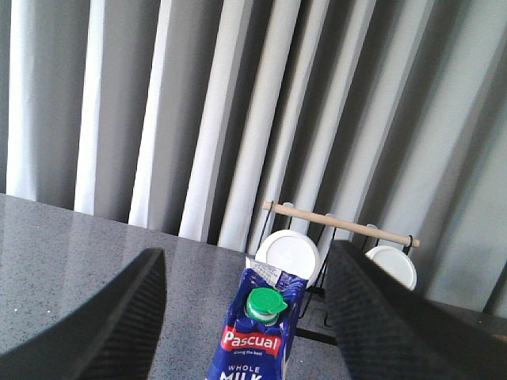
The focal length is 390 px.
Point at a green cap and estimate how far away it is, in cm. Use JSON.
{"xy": [264, 302], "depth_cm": 34.3}
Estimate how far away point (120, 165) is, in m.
0.803
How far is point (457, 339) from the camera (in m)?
0.069
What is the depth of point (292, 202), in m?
0.787
